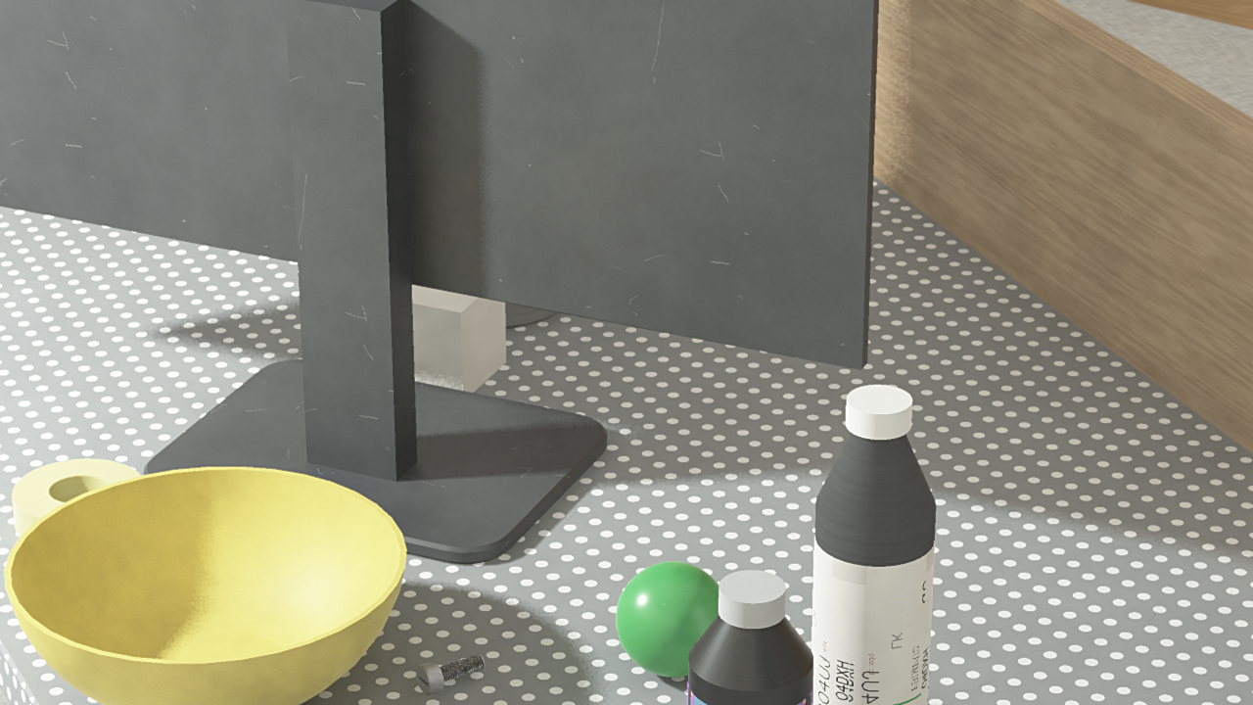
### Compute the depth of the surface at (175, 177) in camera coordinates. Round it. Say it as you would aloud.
One hundred eighty-eight centimetres.

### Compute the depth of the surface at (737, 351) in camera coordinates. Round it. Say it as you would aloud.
Two hundred four centimetres.

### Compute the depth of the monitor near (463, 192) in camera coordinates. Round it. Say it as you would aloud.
One hundred eighty-one centimetres.

